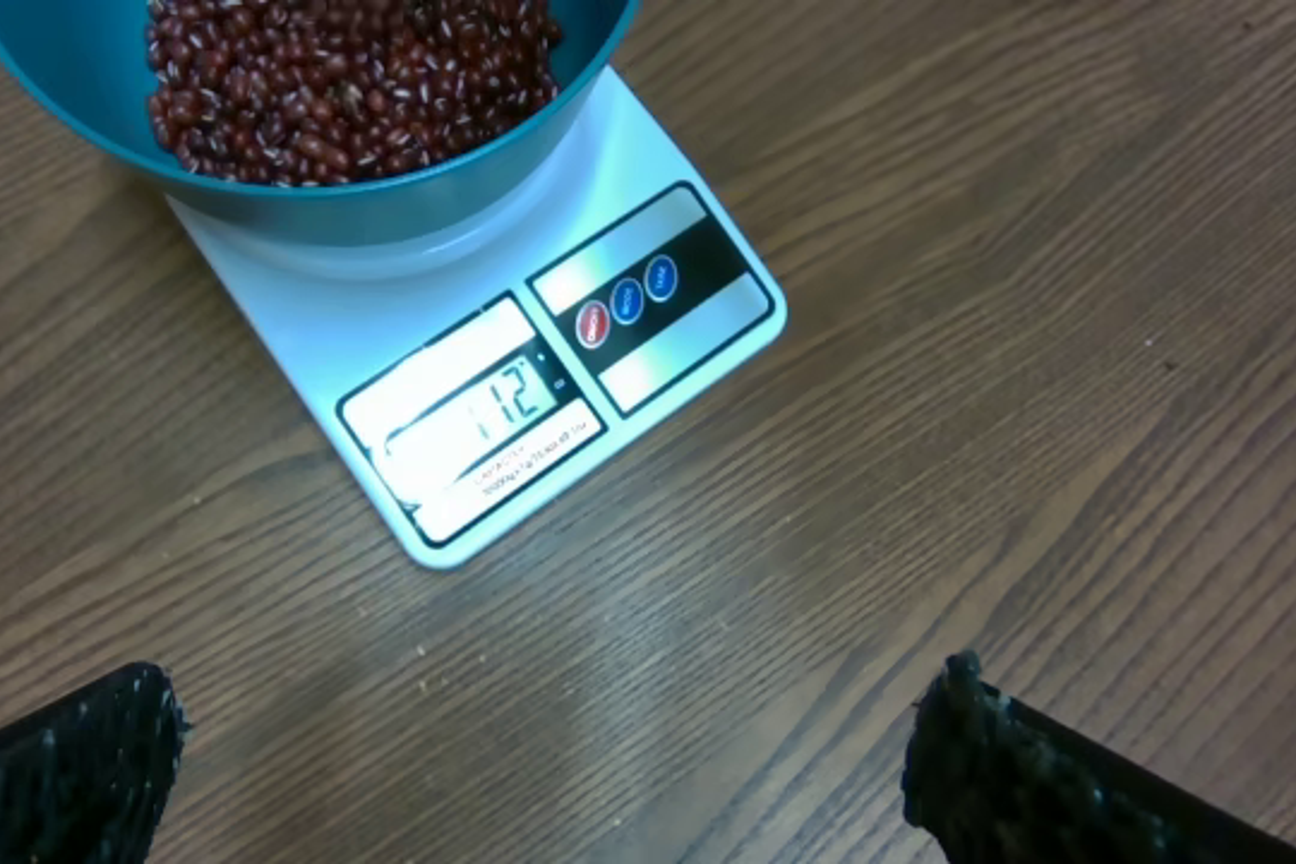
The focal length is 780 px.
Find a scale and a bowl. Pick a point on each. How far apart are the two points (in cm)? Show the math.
Scale: at (495, 344), depth ≈ 25.0 cm
Bowl: at (68, 44), depth ≈ 20.3 cm
Difference across the image ≈ 13.1 cm
Depth difference = 25.0 - 20.3 = 4.7 cm
Straight-line distance = √(difference across the image² + depth difference²) = √(13.1² + 4.7²) = 13.9 cm
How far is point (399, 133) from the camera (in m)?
0.227
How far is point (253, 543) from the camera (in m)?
0.249
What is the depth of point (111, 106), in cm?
21.5
